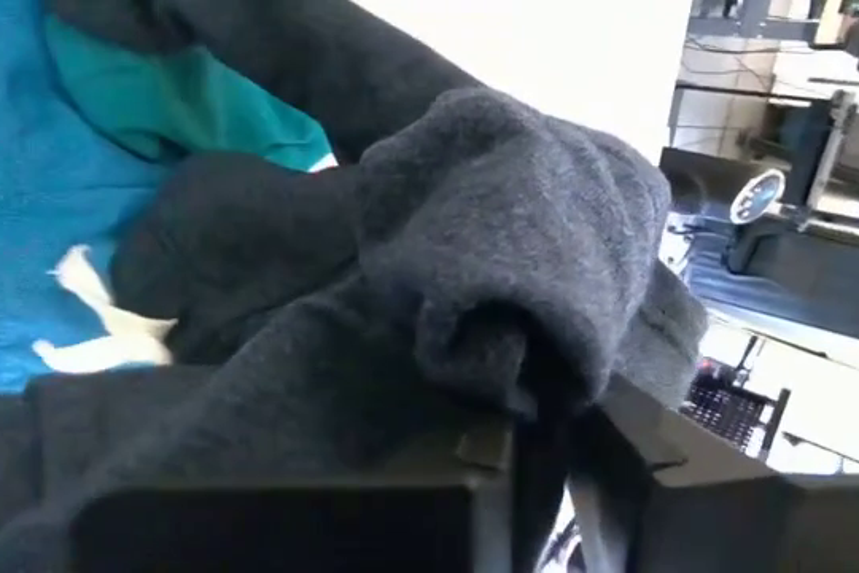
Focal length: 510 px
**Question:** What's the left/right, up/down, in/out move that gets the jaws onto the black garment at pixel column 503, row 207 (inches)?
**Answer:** left: 0.3 inches, then up: 1.5 inches, then back: 0.5 inches

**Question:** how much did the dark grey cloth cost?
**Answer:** Can't tell from a photo.

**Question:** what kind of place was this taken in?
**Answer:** It looks like an indoor workspace or lab, with equipment and a chair in the background.

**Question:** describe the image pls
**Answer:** A gripper is holding up a bunched piece of dark grey fabric, with blue, teal, black and cream cloth beside it and a cluttered room behind, seen sideways.

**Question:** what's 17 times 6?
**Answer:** 17 times 6 is 102.

